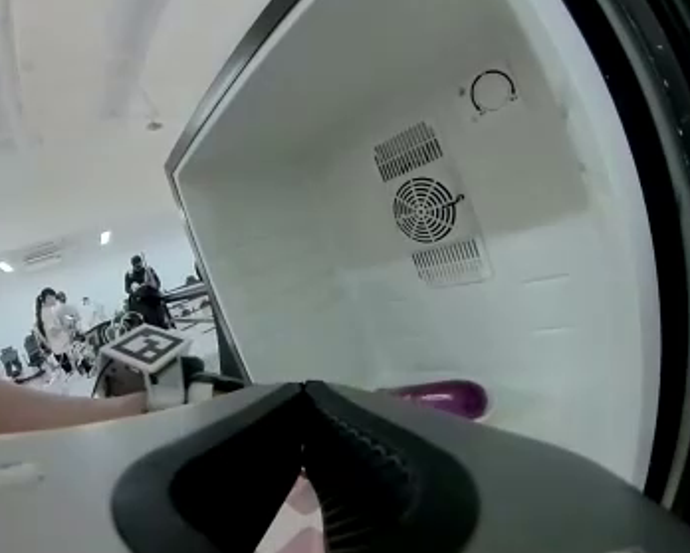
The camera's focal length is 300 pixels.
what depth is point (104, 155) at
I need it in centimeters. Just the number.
328.5
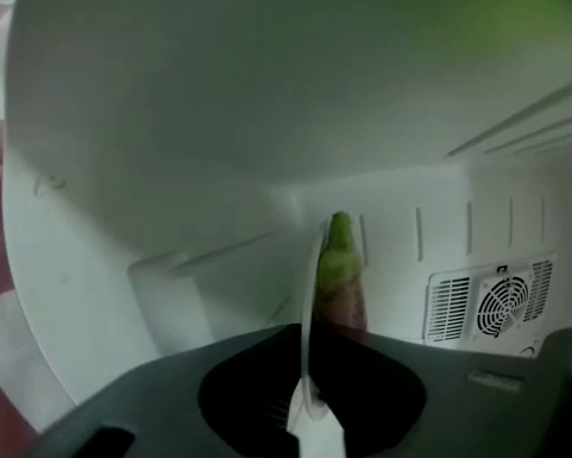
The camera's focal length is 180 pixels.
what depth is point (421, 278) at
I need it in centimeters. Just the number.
17.4
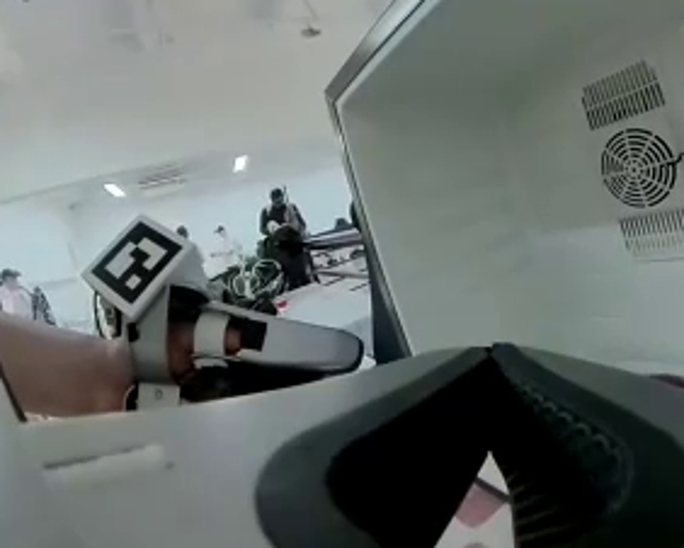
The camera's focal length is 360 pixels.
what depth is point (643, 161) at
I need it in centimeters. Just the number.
26.4
